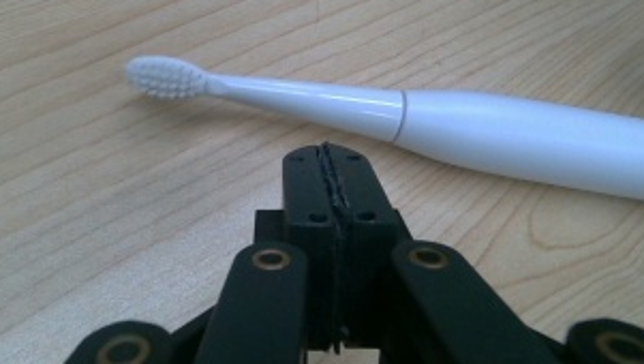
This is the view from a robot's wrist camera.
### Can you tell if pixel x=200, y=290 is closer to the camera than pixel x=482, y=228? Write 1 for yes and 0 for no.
1

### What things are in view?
An electric toothbrush, a gripper and a wood-grain surface.

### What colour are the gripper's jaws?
The gripper's jaws are black.

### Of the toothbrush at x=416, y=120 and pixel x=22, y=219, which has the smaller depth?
pixel x=22, y=219

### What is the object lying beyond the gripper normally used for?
It is normally used for cleaning teeth.

